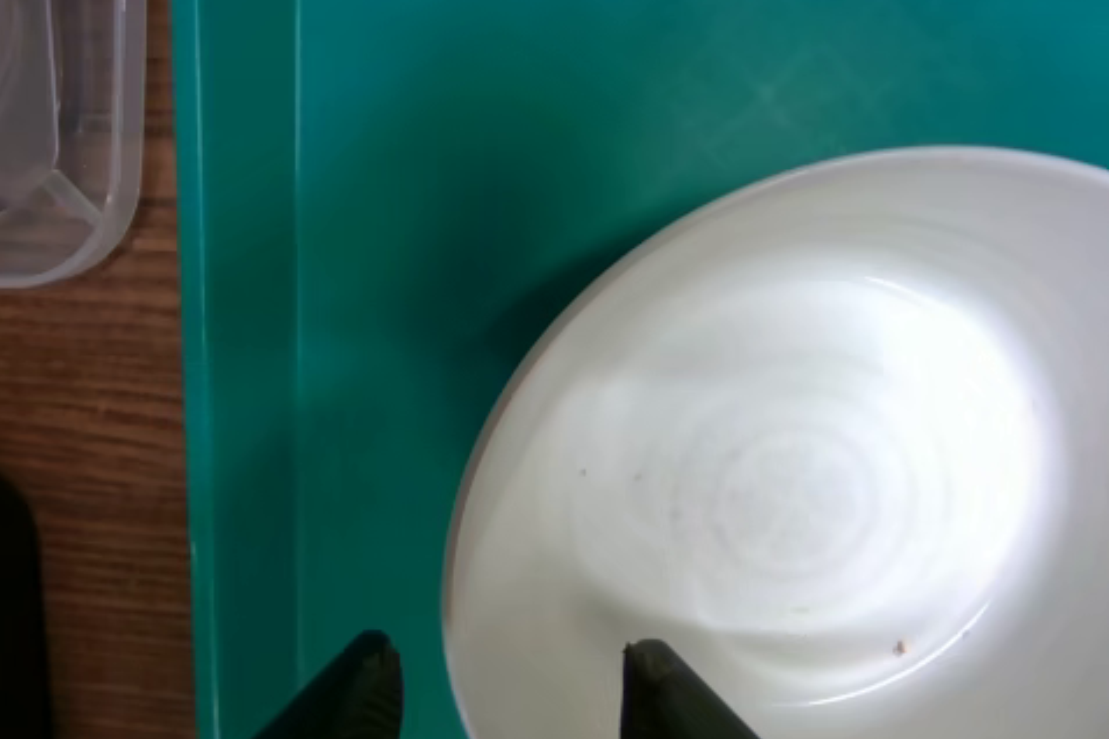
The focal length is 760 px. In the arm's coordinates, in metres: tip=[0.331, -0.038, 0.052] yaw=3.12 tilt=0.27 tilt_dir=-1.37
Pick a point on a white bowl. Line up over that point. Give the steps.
White bowl: pixel (866, 458)
Spot straight below the gripper: (522, 548)
Offset right in the picture: about 0.062 m
Offset up in the picture: about 0.017 m
Picture right, in the arm's axes = (cos(yaw), sin(yaw)) = (cos(3.12), sin(3.12)) = (-1.000, 0.022)
Picture up, in the arm's axes = (-sin(yaw), cos(yaw)) = (-0.022, -1.000)
Move = offset right * picture right + offset up * picture up = 0.062 * (-1.000, 0.022) + 0.017 * (-0.022, -1.000) = (-0.062, -0.016) m
Goal = tip + move = (0.331, -0.038) + (-0.062, -0.016) = (0.269, -0.054) m
Distance to move = sqrt((-0.062)^2 + (-0.016)^2) = 0.064 m
Lined up to begin with (within 0.02 m)? 0.064 >= 0.02, so no
